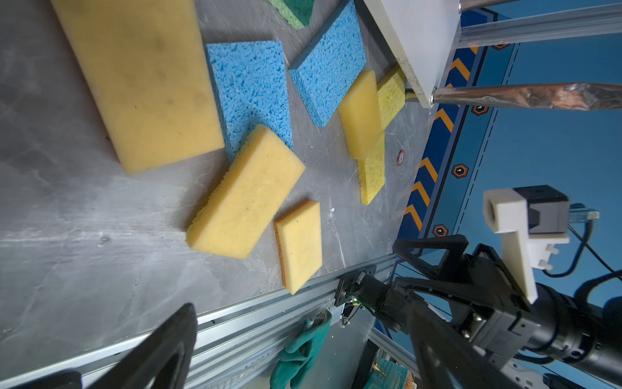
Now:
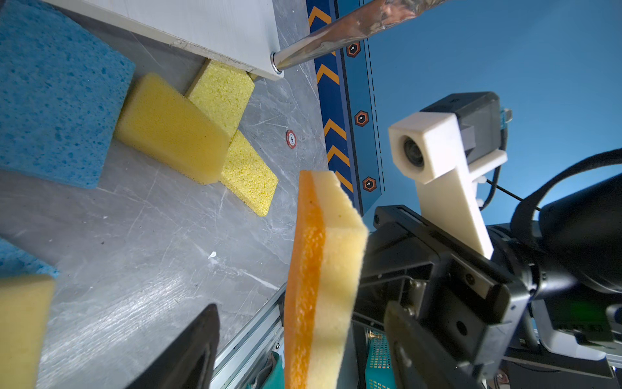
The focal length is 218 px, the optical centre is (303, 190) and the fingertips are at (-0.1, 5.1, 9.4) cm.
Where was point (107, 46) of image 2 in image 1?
[362, 45]
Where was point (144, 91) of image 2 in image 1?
[366, 81]
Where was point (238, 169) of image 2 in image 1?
[372, 159]
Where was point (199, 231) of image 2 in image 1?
[334, 188]
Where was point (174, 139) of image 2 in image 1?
[363, 119]
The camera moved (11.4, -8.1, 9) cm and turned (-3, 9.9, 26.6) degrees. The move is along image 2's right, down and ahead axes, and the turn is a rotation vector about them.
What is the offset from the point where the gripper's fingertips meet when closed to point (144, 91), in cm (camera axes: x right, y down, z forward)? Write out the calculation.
Match in image 1: (366, 81)
Lens distortion: small
Without the rotation = (366, 81) rotated by (3, -9.9, -26.6) degrees = (271, 60)
Shift in x = 271 − 144 = 127 px
Pixels from centre = 271 − 303 = -32 px
Depth = (focal length × move right − pixels from centre × move ahead) ÷ shift = (218 × 11.4 − (-32) × 9) ÷ 127 = (2485.2 − (-288)) ÷ 127 = 2773.2 ÷ 127 = 21.8 cm
Right of the camera ≈ -15.8 cm
Down from the camera ≈ -9.3 cm
From the fingertips = (right, down, depth) − fingertips = (-15.8, -9.3, 21.8) − (-0.1, 5.1, 9.4) = (-15.7, -14.4, 12.4) cm
If I closed now, would that point be between the fingertips? no
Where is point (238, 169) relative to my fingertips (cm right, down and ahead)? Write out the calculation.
Match in image 1: (372, 159)
Lens distortion: small
Without the rotation = (372, 159) rotated by (3, -9.9, -26.6) degrees = (311, 130)
Shift in x = 311 − 238 = 73 px
Pixels from centre = 311 − 303 = 8 px
Depth = (focal length × move right − pixels from centre × move ahead) ÷ shift = (218 × 11.4 − 8 × 9) ÷ 73 = (2485.2 − 72) ÷ 73 = 2413.2 ÷ 73 = 33.1 cm
Right of the camera = (x − centre x) × depth ÷ focal length = (238 − 303) × 33.1 ÷ 218 = -9.9 cm
Down from the camera = (y − centre y) × depth ÷ focal length = (169 − 190) × 33.1 ÷ 218 = -3.2 cm
From the fingertips = (right, down, depth) − fingertips = (-9.9, -3.2, 33.1) − (-0.1, 5.1, 9.4) = (-9.8, -8.3, 23.7) cm
If I closed now, would that point be between the fingertips? no
